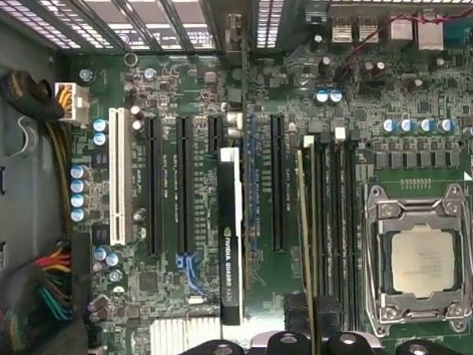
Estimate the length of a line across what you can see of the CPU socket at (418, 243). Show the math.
True size ≈ 8.2 cm
Edges: (416, 198), (422, 319)
Apparent size = √((422 − 416)² + (319 − 198)²) = 121 px
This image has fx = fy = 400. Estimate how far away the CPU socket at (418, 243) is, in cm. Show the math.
Depth = focal length × true size / apparent size = 400 × 8.2 / 121 = 27.1 cm
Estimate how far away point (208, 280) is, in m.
0.262
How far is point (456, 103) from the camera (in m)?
0.280
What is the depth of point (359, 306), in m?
0.268
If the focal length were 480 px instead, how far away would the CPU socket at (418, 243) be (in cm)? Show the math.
Depth = focal length × true size / apparent size = 480 × 8.2 / 121 = 32.5 cm
